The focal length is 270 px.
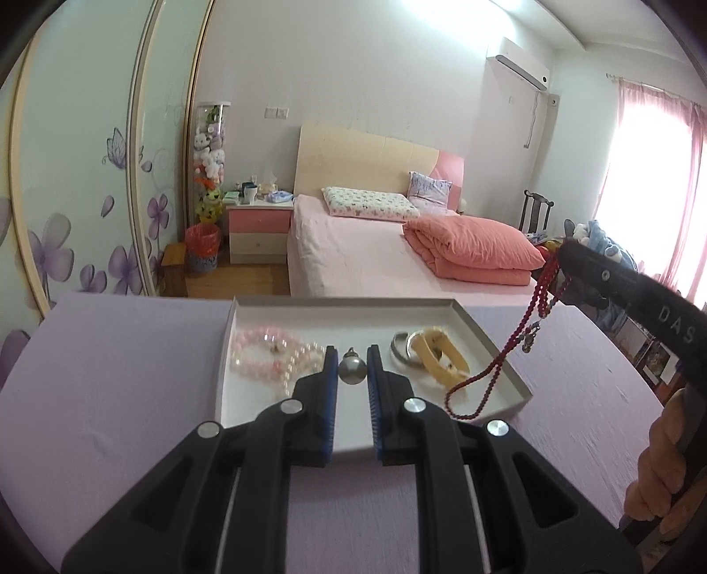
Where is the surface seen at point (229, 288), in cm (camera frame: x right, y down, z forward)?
(-77.9, 0.5, 159.4)

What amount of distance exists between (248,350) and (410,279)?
3.197 ft

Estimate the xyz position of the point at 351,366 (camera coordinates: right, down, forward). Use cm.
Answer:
(0.0, 3.4, 11.6)

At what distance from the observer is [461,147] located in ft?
7.030

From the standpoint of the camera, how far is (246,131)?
5.485ft

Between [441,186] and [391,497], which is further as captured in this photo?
[441,186]

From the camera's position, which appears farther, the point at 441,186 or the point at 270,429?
the point at 441,186

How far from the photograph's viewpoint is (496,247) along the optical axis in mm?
1199

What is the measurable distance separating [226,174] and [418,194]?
1545 mm

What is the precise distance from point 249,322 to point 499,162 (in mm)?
2928

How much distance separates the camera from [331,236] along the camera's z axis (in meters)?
1.416

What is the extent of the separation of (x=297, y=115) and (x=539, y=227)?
8.268 feet

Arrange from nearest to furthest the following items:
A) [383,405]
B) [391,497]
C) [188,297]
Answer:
[383,405]
[391,497]
[188,297]

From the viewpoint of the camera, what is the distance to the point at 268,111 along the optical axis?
64.37 inches

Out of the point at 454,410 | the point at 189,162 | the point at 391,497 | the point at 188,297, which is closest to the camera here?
the point at 391,497

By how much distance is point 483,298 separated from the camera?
1157 millimetres

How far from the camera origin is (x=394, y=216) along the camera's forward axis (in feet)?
5.878

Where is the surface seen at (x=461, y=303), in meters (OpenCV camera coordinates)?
(0.467, 0.064, 1.094)

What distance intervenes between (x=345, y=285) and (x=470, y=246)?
0.615m

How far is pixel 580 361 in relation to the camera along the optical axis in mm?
362

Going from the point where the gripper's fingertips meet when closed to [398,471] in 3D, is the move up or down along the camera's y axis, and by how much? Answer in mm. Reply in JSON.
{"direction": "down", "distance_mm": 126}

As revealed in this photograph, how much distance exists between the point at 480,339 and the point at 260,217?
5.538 feet

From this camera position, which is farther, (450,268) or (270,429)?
(450,268)

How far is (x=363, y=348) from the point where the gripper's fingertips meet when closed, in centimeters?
20.0

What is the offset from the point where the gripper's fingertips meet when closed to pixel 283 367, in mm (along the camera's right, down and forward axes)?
(-73, 50, 144)

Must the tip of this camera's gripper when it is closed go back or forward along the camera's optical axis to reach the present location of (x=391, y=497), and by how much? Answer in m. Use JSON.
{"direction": "forward", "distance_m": 0.043}

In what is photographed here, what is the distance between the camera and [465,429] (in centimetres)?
7.1
